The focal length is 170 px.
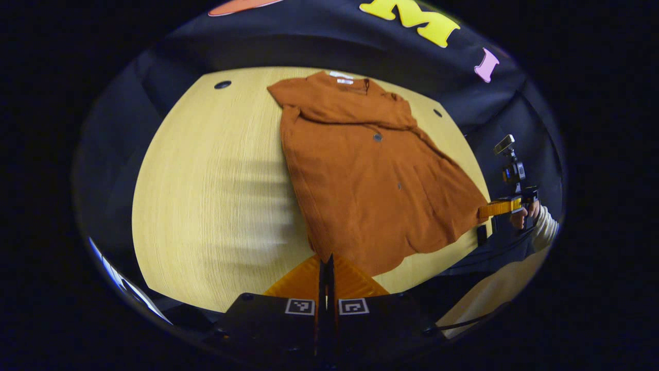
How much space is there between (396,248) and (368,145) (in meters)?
0.241

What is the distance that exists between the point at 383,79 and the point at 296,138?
47.5cm

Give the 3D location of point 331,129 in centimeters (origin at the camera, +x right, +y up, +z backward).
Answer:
(0.7, 14.2, -31.8)

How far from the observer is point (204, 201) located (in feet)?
0.648

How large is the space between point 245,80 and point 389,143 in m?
0.444

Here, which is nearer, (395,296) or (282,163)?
(395,296)

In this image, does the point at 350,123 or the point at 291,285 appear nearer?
the point at 291,285

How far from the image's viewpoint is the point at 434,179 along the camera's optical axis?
35.2 cm

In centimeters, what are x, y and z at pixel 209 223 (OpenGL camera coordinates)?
(-17.1, -5.6, -18.9)

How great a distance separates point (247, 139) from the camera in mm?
254

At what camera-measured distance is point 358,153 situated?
1.025 feet

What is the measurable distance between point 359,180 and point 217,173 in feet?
0.789

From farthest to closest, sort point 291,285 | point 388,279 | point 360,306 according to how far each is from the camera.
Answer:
point 388,279 > point 291,285 > point 360,306

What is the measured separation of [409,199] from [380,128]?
206 mm

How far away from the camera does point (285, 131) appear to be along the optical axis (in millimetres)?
276

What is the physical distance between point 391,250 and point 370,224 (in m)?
0.068

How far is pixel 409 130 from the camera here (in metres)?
0.398

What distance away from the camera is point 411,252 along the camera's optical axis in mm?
262

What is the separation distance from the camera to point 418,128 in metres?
0.403

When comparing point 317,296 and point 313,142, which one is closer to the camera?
point 317,296

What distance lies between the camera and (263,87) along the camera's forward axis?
12.57 inches

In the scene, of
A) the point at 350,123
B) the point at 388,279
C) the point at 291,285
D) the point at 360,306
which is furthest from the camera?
the point at 350,123

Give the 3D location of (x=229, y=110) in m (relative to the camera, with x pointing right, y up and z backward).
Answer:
(-0.215, 0.196, -0.272)
